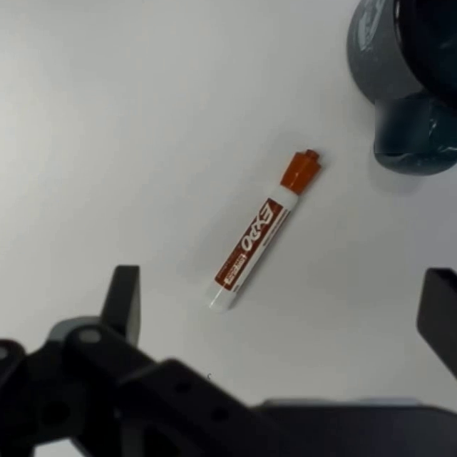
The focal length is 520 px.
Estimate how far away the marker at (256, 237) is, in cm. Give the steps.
Physical size ~ 12.5 cm
Edge pixels: (211, 307), (314, 151)
Size in pixels = sqrt((314 - 211)**2 + (307 - 151)**2) = 187 px
Distance from the camera = focal length * physical size / size in pixels = 520 * 12.5 / 187 = 34.8 cm
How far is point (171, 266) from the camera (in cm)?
35.8
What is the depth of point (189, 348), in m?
0.366
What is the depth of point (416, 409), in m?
0.096
